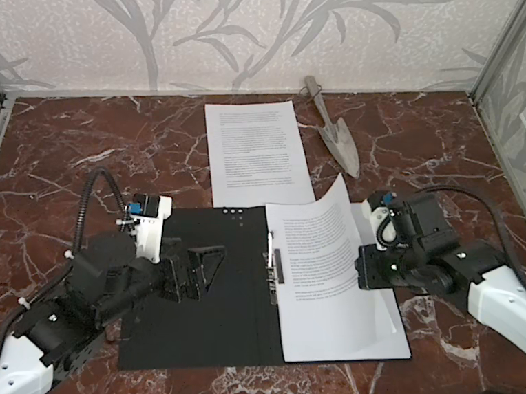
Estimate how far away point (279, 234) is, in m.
0.982
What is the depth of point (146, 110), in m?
1.210
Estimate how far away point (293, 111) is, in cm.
120.8
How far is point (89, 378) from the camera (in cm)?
83.1
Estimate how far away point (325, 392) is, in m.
0.815
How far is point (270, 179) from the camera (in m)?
1.083
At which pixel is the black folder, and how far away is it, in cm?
(235, 320), 88.3 cm
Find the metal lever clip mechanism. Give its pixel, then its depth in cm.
(274, 273), 92.8 cm
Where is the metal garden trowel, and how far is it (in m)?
(333, 132), 1.161 m
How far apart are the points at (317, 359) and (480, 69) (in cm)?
81.6
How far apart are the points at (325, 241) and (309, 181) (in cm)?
15.8
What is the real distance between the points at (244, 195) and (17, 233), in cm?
45.7
